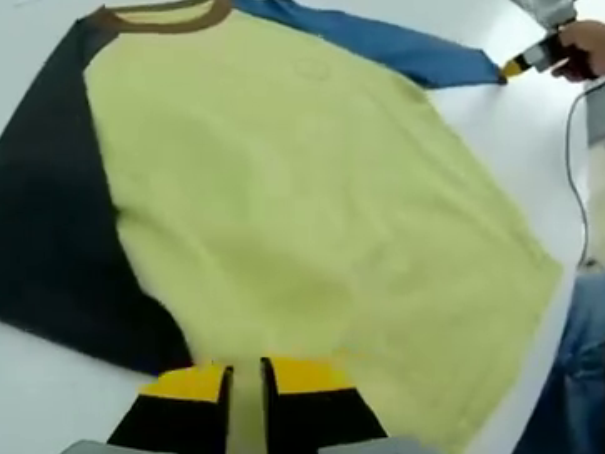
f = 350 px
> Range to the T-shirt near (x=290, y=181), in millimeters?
Approximately 220 millimeters.
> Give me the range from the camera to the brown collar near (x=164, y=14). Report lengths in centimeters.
Approximately 26.2 centimeters.
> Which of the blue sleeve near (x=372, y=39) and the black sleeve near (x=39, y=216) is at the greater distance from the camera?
The blue sleeve.
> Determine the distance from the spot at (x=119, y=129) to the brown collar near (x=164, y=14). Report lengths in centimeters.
Approximately 15.1 centimeters.
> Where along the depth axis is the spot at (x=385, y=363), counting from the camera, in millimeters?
Approximately 186 millimeters.
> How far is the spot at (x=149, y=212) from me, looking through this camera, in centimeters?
Approximately 17.5 centimeters.
